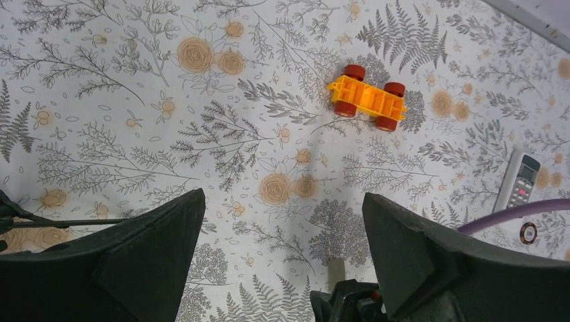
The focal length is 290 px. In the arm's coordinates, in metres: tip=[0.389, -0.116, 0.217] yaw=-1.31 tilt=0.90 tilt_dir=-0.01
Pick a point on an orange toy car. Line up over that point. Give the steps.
Orange toy car: at (357, 96)
Where the gripper would land: (228, 175)
Gap right in the image ≈ 0.156 m
Gap up in the image ≈ 0.099 m
Image right, in the arm's axes = (cos(yaw), sin(yaw)) = (cos(-1.31), sin(-1.31)) = (0.258, -0.966)
Image up, in the arm's axes = (-sin(yaw), cos(yaw)) = (0.966, 0.258)
Move = gap right × image right + gap up × image up = 0.156 × (0.258, -0.966) + 0.099 × (0.966, 0.258) = (0.136, -0.125) m
Target = tip + move = (0.389, -0.116) + (0.136, -0.125) = (0.525, -0.241) m
Length of the move = √(0.136² + (-0.125)²) = 0.185 m
Already lined up (within 0.02 m)? 0.185 ≥ 0.02, so no
